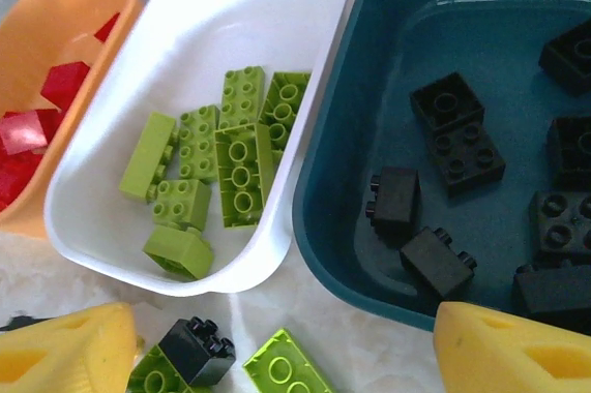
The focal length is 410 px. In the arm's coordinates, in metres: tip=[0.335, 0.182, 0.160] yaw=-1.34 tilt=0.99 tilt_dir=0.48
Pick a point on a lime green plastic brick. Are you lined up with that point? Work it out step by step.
Lime green plastic brick: at (288, 380)
Going straight down, the gripper lands at: (382, 360)
Gap right in the picture ≈ -0.049 m
Gap up in the picture ≈ -0.009 m
Picture right, in the arm's axes = (cos(yaw), sin(yaw)) = (cos(-1.34), sin(-1.34)) = (0.229, -0.973)
Picture up, in the arm's axes = (-sin(yaw), cos(yaw)) = (0.973, 0.229)
Move = gap right × picture right + gap up × picture up = -0.049 × (0.229, -0.973) + (-0.009) × (0.973, 0.229) = (-0.020, 0.046) m
Target = tip + move = (0.335, 0.182) + (-0.020, 0.046) = (0.315, 0.228) m
Distance to move = √((-0.020)² + 0.046²) = 0.050 m
Lined up (within 0.02 m)? 0.050 ≥ 0.02, so no
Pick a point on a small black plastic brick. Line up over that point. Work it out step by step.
Small black plastic brick: at (578, 59)
Going straight down, the gripper lands at: (382, 360)
Gap right in the picture ≈ 0.131 m
Gap up in the picture ≈ 0.149 m
Picture right, in the arm's axes = (cos(yaw), sin(yaw)) = (cos(-1.34), sin(-1.34)) = (0.229, -0.973)
Picture up, in the arm's axes = (-sin(yaw), cos(yaw)) = (0.973, 0.229)
Move = gap right × picture right + gap up × picture up = 0.131 × (0.229, -0.973) + 0.149 × (0.973, 0.229) = (0.175, -0.093) m
Target = tip + move = (0.335, 0.182) + (0.175, -0.093) = (0.510, 0.089) m
Distance to move = √(0.175² + (-0.093)²) = 0.198 m
Lined up already (within 0.02 m)? 0.198 ≥ 0.02, so no
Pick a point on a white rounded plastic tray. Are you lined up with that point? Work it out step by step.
White rounded plastic tray: at (265, 7)
Going straight down, the gripper lands at: (382, 360)
Gap right in the picture ≈ -0.060 m
Gap up in the picture ≈ 0.265 m
Picture right, in the arm's axes = (cos(yaw), sin(yaw)) = (cos(-1.34), sin(-1.34)) = (0.229, -0.973)
Picture up, in the arm's axes = (-sin(yaw), cos(yaw)) = (0.973, 0.229)
Move = gap right × picture right + gap up × picture up = -0.060 × (0.229, -0.973) + 0.265 × (0.973, 0.229) = (0.244, 0.119) m
Target = tip + move = (0.335, 0.182) + (0.244, 0.119) = (0.579, 0.301) m
Distance to move = √(0.244² + 0.119²) = 0.271 m
Lined up (within 0.02 m)? 0.271 ≥ 0.02, so no
